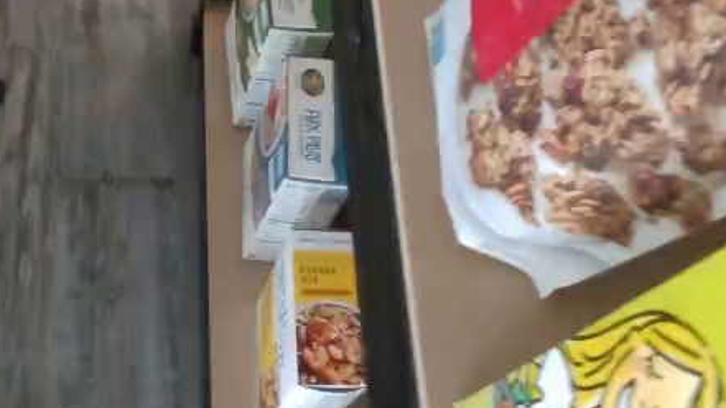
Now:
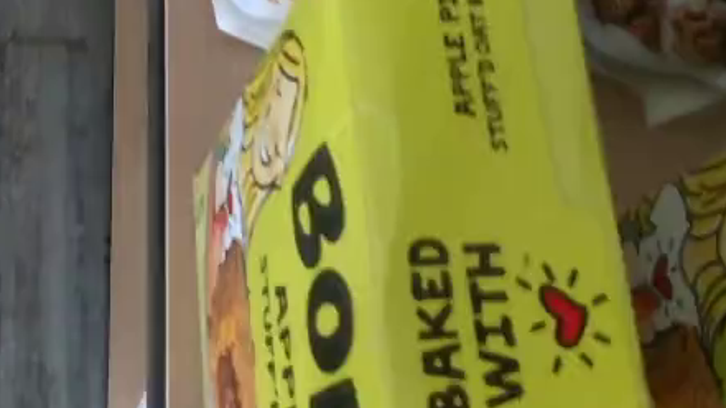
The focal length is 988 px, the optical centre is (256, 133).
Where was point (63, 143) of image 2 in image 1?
[155, 285]
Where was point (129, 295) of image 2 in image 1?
out of view
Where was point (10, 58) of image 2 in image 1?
[101, 199]
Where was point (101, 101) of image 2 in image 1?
[191, 240]
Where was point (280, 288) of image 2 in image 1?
out of view
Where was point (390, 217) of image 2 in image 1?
out of view
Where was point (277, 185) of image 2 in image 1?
out of view
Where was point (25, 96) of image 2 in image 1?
[117, 237]
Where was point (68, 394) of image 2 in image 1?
out of view
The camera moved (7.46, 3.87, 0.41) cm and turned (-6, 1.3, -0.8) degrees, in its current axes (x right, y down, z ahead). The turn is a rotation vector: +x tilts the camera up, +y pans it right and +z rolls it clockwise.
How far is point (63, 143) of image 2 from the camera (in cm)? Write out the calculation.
Match in image 1: (155, 285)
Lens distortion: small
With the camera's turn undone = (155, 285) rotated by (6, -1.3, 0.8) degrees = (132, 179)
Shift in x = 132 − 63 = 69 px
Pixels from centre = 132 − 256 = -124 px
Depth = (focal length × move right − pixels from centre × move ahead) / shift = (988 × 7.46 − (-124) × 0.41) / 69 = (7370.48 − (-50.84)) / 69 = 7421.32 / 69 = 107.6 cm
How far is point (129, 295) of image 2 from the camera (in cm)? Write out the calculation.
Match in image 1: out of view, so can't triangulate
Depth by eye ≈ 95.1 cm
